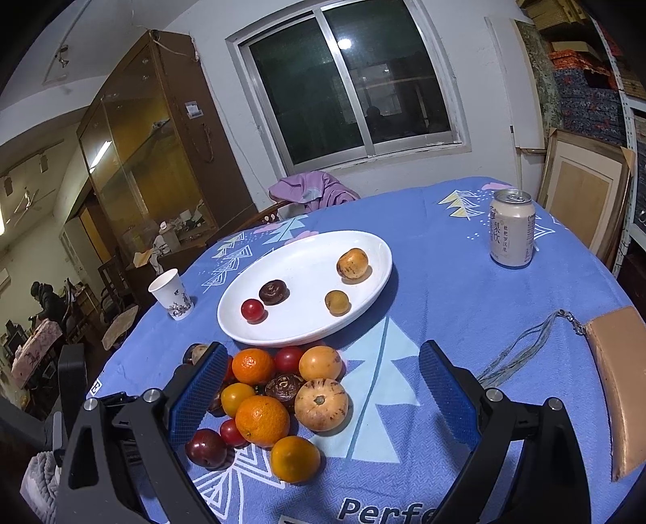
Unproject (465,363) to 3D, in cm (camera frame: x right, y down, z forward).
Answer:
(12.7, 8.0, 18.9)

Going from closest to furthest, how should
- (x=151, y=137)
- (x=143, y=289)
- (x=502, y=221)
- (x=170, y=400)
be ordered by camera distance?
(x=170, y=400) → (x=502, y=221) → (x=151, y=137) → (x=143, y=289)

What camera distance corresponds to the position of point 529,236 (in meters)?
0.227

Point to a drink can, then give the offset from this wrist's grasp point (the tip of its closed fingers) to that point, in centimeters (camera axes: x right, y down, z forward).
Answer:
(512, 228), offset (22.1, -9.2, 10.1)

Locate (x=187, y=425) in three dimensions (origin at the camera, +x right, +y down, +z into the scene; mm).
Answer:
(-48, 52, 65)

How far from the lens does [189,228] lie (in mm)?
1525

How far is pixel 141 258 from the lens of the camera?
141.9cm

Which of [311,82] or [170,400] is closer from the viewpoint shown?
[170,400]

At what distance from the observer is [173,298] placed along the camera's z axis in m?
0.404

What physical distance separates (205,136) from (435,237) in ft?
4.490

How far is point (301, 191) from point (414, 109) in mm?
838

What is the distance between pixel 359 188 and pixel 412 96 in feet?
2.216

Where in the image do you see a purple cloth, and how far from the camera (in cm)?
(313, 190), 114.1 cm

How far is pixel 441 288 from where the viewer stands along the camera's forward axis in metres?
0.282

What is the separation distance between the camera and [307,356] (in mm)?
221

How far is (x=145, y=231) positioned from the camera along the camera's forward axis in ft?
4.994

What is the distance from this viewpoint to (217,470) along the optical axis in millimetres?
163

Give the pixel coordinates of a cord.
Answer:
(526,350)

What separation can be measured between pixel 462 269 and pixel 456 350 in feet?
0.441

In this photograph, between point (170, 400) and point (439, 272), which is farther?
point (439, 272)

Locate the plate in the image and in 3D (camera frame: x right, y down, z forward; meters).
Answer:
(315, 262), at (-0.016, -0.021, 0.422)
